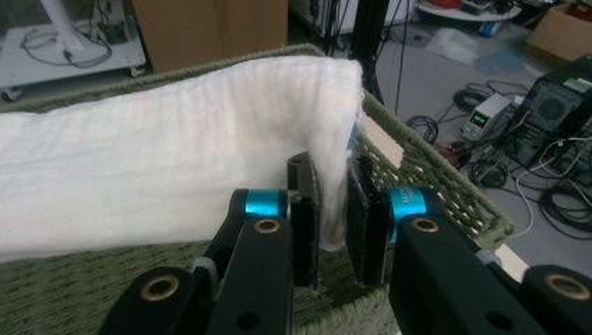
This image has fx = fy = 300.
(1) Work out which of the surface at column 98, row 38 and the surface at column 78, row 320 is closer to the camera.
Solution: I'd say the surface at column 78, row 320.
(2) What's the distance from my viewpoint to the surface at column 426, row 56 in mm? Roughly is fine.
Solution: I'd say 2005 millimeters.
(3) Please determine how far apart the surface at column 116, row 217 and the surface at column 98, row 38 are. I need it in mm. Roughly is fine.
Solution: It comes to 2080 millimeters.
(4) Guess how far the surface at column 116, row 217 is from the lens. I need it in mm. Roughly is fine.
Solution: 154 millimeters or so.
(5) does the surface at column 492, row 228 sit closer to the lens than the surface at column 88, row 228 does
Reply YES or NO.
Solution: NO
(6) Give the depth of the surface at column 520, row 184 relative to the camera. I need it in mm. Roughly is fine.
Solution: Its depth is about 1239 millimeters.
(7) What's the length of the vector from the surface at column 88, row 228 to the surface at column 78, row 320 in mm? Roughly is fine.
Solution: It comes to 149 millimeters.
